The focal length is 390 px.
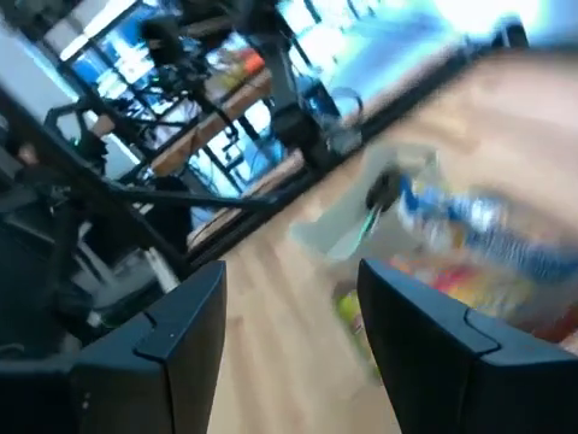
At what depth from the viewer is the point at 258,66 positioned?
5.819 ft

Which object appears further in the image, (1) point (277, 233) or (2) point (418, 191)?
(1) point (277, 233)

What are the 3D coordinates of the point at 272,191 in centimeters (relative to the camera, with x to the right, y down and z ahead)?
(-3.6, -5.5, 82.6)

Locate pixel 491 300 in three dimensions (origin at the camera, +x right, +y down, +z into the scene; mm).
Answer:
(167, 69, 334)

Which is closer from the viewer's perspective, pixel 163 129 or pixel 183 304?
pixel 183 304

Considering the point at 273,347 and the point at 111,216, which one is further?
the point at 111,216

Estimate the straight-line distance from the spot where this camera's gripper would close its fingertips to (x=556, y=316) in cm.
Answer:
31.1

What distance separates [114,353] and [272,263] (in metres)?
0.617

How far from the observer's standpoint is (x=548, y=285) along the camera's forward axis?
0.319 m

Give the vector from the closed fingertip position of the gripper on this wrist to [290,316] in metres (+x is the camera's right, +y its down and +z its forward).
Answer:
(-0.001, 0.122, 0.445)

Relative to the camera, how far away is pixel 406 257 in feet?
1.327

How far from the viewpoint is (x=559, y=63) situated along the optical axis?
2.015 ft

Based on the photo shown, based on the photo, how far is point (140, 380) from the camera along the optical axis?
0.050m

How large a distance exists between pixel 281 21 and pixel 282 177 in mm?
374

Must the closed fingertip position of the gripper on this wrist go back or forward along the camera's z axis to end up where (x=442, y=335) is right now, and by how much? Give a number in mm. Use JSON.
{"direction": "back", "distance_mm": 42}

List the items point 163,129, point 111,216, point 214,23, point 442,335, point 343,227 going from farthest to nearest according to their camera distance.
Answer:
point 163,129, point 111,216, point 343,227, point 214,23, point 442,335

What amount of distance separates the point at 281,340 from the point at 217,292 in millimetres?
466

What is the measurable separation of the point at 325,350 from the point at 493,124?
41.4cm

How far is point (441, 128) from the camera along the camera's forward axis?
67.0cm

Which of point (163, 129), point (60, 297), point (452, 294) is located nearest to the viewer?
point (452, 294)

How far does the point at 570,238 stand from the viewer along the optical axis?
16.09 inches

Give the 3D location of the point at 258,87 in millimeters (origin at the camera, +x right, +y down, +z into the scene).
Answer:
(-133, -550, 1653)

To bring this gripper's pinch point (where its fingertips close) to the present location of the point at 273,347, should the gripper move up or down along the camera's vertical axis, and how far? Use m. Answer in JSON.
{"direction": "down", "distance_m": 0.159}

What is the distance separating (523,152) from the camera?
527mm

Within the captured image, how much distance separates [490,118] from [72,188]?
0.686m

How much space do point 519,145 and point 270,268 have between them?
1.330 ft

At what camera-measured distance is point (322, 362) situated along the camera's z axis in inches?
18.47
